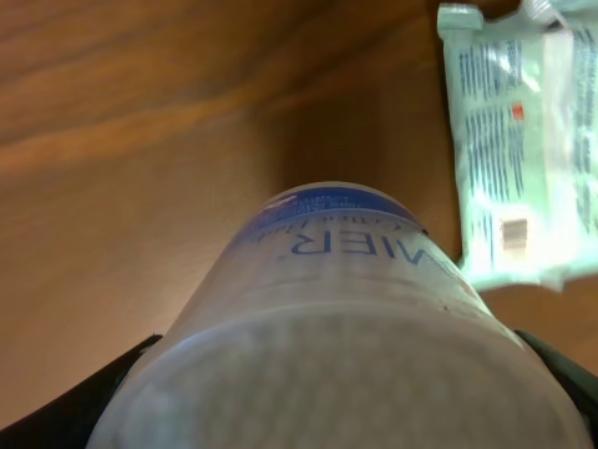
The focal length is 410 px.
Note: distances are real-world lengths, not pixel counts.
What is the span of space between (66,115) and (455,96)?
0.182 meters

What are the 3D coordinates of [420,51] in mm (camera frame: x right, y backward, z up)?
(57, -184, 81)

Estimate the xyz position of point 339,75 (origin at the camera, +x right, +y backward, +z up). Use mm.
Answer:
(19, -188, 70)

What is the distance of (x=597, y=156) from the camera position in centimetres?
18.2

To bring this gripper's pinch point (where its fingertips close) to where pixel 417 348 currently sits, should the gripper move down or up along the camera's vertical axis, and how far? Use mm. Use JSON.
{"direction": "up", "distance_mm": 17}

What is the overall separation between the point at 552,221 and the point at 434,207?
58 mm

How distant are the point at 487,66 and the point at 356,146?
7.0 centimetres

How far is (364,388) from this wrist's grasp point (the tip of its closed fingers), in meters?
0.039

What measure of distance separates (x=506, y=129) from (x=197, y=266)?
16.3 cm

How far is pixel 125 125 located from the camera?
0.644 ft

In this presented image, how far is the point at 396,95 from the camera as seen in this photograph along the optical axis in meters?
0.188

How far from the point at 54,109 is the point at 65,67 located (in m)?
0.020

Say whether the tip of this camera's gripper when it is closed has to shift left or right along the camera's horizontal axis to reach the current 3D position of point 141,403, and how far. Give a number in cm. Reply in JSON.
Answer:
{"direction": "left", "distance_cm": 3.1}

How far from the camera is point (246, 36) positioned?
187mm

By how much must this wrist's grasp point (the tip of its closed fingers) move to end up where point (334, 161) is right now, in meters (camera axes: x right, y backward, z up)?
(0.009, -0.100, 0.065)

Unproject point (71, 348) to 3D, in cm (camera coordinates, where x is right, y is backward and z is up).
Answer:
(-11.6, -21.7, -6.4)

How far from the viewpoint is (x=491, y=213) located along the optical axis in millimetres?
189

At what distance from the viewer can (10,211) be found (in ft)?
0.674

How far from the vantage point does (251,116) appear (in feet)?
0.633

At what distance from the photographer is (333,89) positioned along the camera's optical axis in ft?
0.621

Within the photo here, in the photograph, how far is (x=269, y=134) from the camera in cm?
19.4
